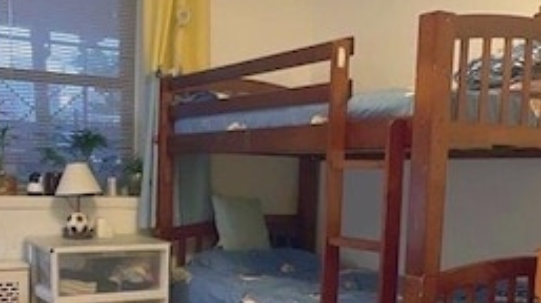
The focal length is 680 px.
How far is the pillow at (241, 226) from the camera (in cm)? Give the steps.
Opposite edges: (214, 223), (267, 223)
Actual size ≈ 30.1 cm
Size in the image = 267 − 214 = 53 px
Depth = focal length × actual size ÷ size in the image = 680 × 30.1 ÷ 53 = 386.2 cm
